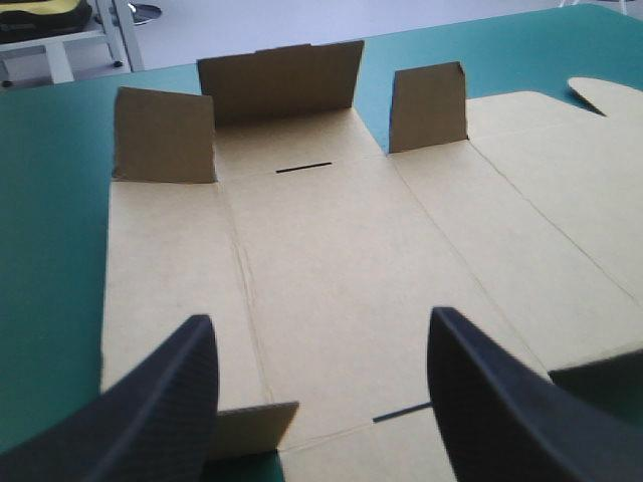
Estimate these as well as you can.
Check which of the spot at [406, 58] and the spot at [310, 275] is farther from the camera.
Of the spot at [406, 58] and the spot at [310, 275], the one farther from the camera is the spot at [406, 58].
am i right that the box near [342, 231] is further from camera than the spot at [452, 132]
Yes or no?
No
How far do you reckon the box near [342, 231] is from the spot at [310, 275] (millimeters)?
The spot at [310, 275] lies at a distance from the box near [342, 231] of about 59 mm.
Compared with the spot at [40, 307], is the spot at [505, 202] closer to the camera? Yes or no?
No
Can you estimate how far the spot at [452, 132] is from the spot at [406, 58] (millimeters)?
A string stretched from the spot at [406, 58] to the spot at [452, 132] would measure 237 mm.
